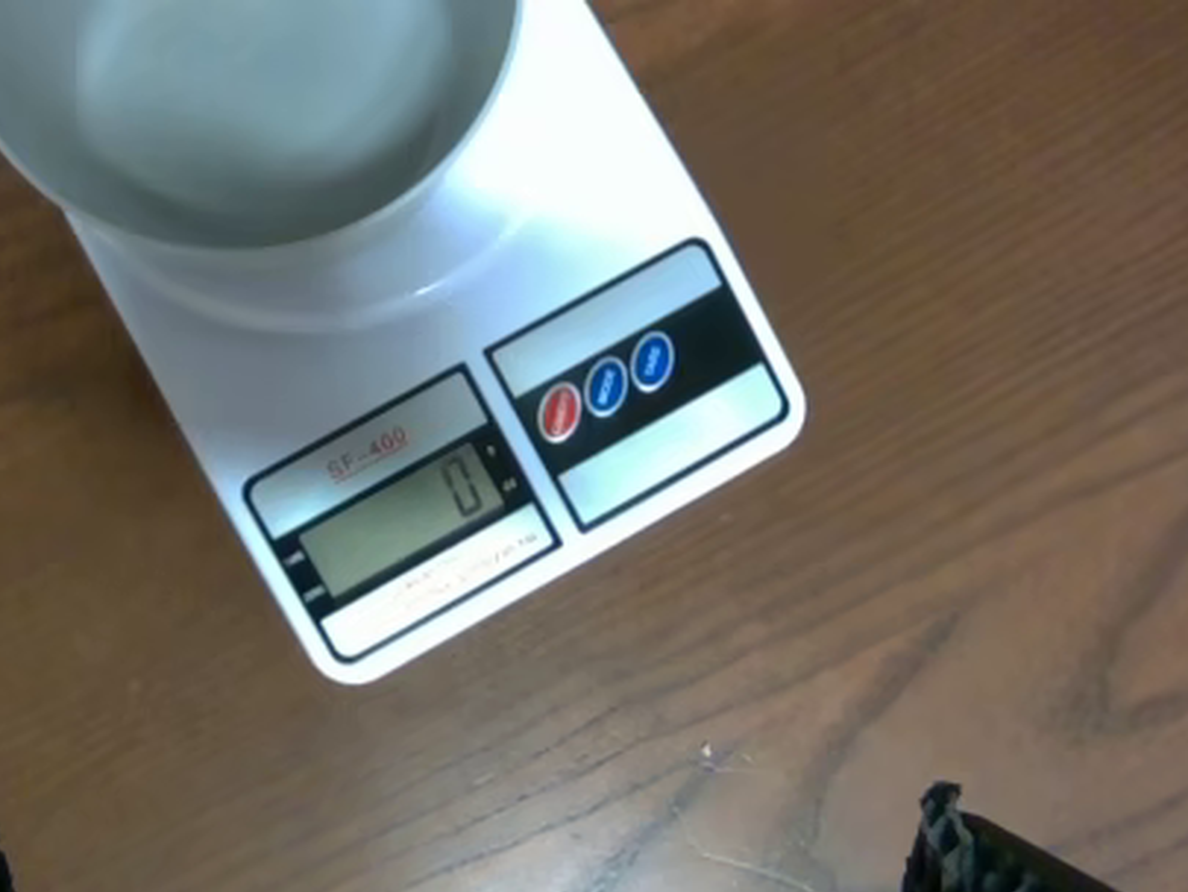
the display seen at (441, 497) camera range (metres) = 0.251
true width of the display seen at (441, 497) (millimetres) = 18
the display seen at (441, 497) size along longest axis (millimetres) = 51
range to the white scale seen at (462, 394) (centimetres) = 25.0
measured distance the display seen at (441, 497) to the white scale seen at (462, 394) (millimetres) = 27
